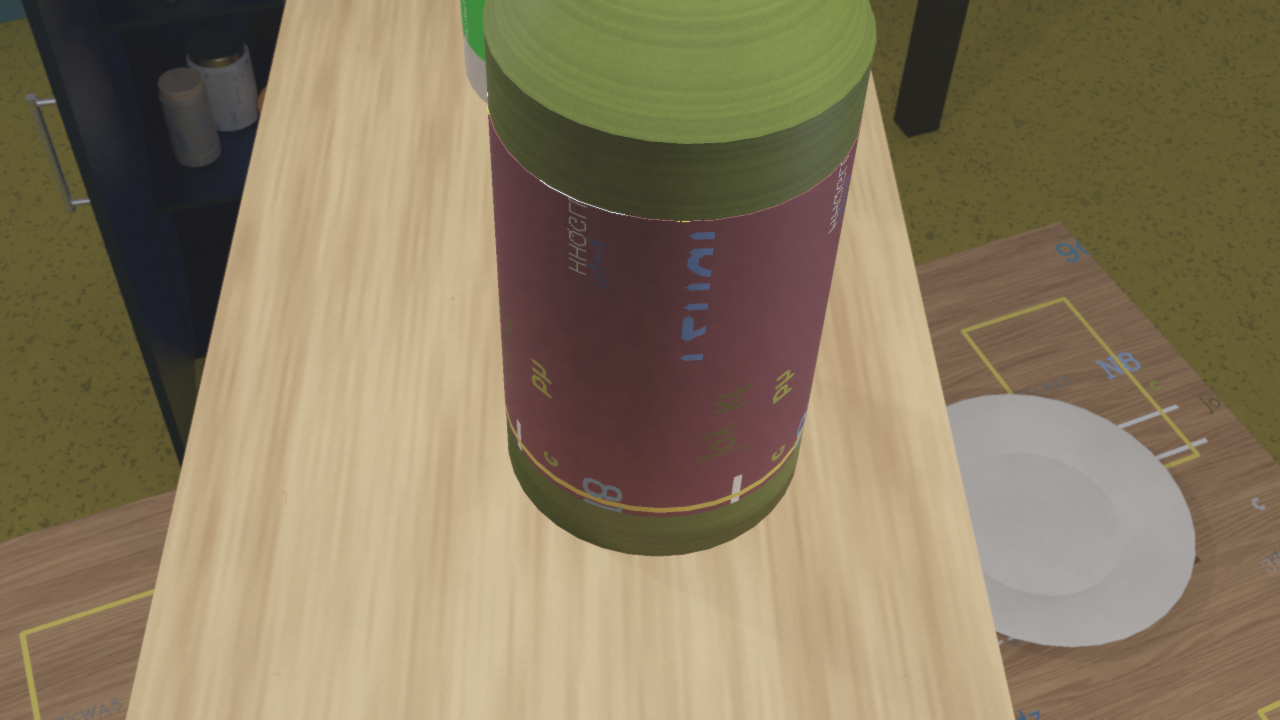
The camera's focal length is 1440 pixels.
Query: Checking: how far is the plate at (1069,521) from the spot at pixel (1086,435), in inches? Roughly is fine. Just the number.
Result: 3
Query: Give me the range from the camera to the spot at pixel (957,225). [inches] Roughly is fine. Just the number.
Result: 98
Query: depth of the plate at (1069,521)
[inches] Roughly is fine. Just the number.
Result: 37
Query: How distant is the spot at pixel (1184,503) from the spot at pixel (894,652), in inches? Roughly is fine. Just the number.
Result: 28
